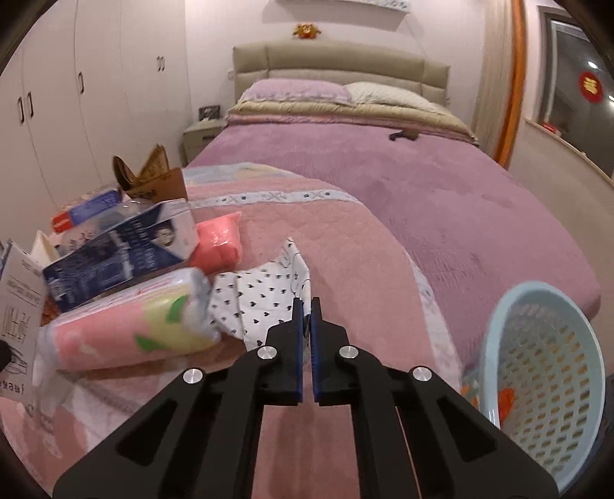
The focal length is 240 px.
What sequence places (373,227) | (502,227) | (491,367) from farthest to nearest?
1. (502,227)
2. (373,227)
3. (491,367)

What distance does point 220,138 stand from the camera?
1079mm

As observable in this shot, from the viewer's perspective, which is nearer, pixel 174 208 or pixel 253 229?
pixel 174 208

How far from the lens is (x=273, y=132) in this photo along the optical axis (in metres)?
1.103

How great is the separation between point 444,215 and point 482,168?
704 mm

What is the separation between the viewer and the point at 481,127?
1637 mm

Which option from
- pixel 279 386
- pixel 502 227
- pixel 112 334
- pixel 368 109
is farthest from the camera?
pixel 368 109

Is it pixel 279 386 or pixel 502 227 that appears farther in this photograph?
pixel 502 227

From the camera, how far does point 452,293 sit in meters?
0.391

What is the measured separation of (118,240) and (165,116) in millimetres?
1979

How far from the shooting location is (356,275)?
180 millimetres

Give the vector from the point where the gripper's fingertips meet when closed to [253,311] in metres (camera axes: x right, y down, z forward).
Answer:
(-0.031, -0.001, 0.000)

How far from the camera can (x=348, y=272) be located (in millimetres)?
182

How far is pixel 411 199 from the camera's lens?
0.636 meters

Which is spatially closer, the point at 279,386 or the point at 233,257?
the point at 279,386

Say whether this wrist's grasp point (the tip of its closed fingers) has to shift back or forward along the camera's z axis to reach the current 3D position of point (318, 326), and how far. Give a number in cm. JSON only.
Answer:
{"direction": "back", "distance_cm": 3.3}

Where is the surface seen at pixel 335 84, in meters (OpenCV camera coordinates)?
(0.201, -1.172, 1.378)

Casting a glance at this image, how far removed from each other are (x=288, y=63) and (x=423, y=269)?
188.7 centimetres

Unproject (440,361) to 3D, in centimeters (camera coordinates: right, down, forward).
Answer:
(8.9, 7.5, 12.7)

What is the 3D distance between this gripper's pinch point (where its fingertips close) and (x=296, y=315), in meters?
0.027

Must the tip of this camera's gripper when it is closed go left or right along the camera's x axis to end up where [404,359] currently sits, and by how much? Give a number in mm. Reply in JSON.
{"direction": "right", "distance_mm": 62}

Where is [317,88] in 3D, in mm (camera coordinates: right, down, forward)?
(67, -1044, 1285)

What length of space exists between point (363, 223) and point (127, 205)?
8.48 inches

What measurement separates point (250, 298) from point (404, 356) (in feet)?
0.344

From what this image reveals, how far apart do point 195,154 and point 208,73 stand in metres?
0.832

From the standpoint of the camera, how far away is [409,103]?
128.1 cm

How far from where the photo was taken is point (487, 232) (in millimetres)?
535
